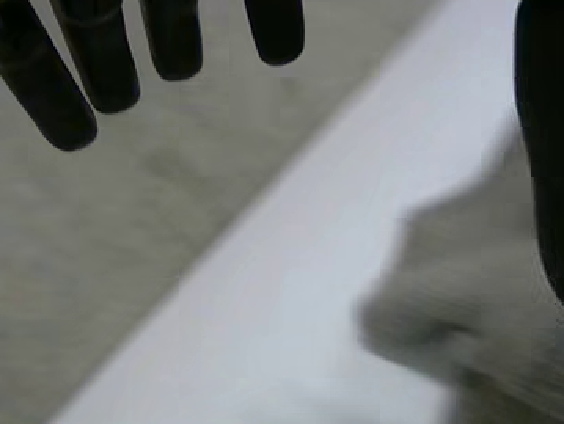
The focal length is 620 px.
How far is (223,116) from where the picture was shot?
703 mm

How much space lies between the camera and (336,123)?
28.78 inches

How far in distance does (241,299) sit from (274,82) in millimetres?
309

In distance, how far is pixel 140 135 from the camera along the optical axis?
2.145 feet

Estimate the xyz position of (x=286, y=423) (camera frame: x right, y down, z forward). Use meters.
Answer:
(0.003, 0.125, 0.356)

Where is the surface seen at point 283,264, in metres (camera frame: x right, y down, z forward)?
(0.001, 0.046, 0.528)

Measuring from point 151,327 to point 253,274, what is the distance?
132 millimetres

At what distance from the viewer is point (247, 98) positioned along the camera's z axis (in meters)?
0.718

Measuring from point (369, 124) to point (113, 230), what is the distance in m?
0.291

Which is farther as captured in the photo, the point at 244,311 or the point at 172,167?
the point at 172,167

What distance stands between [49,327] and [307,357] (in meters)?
0.343

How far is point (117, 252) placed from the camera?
2.133ft

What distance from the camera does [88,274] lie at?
637 mm

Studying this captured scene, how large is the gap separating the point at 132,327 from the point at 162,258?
0.081 m

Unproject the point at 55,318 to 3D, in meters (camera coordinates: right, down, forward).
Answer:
(-0.233, 0.110, 0.628)

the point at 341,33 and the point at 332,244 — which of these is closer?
the point at 332,244

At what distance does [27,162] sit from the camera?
1.975 ft

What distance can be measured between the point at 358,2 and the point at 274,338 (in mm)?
508

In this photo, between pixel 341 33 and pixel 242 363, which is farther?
pixel 341 33

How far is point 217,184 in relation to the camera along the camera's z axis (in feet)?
2.305

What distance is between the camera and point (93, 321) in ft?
2.106
